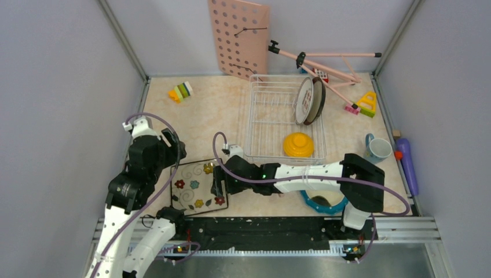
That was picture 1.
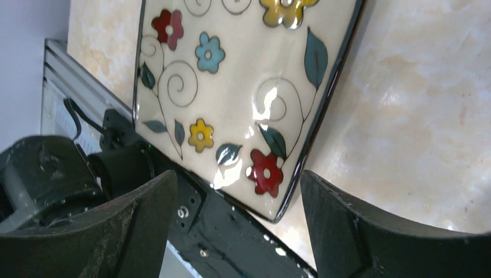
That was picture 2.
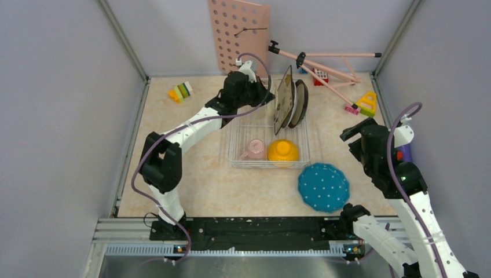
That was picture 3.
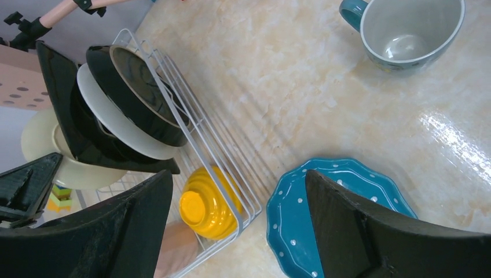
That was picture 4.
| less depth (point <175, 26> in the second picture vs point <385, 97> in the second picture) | Point <385, 97> in the second picture |
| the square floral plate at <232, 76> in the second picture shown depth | 0.23 m |
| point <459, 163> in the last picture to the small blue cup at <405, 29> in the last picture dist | 0.18 m |
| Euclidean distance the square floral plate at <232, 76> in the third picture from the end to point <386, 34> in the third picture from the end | 0.12 m |
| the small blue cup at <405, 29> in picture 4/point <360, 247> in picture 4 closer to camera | Point <360, 247> in picture 4 |
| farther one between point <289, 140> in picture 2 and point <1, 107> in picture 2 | Point <1, 107> in picture 2 |
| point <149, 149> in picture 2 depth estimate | 0.30 m |
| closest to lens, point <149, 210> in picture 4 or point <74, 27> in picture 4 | Point <149, 210> in picture 4 |
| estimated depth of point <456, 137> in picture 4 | 0.29 m |
